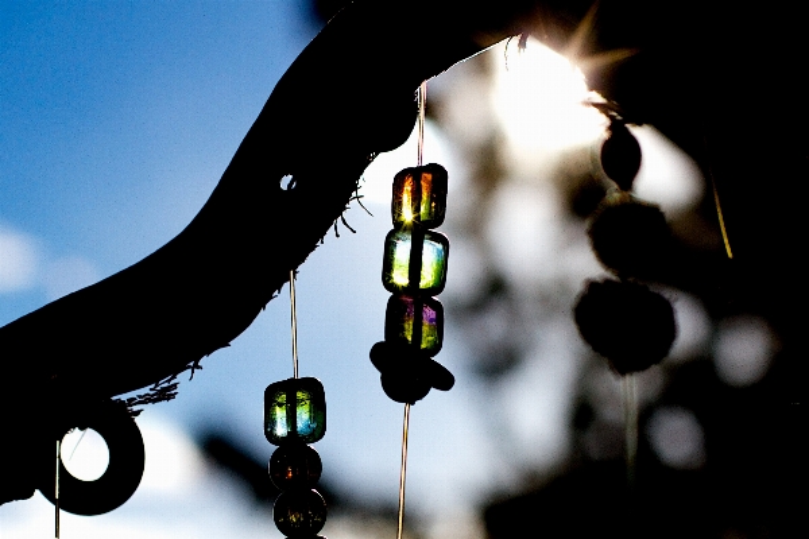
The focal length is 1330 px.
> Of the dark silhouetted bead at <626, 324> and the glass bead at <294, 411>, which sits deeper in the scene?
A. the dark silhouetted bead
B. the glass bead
B
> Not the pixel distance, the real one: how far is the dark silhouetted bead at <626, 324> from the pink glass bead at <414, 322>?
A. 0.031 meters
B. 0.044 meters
B
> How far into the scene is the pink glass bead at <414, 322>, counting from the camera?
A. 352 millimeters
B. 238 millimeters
B
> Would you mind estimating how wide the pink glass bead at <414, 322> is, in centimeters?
0.9 centimeters.
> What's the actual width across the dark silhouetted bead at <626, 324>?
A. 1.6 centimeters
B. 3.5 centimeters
A
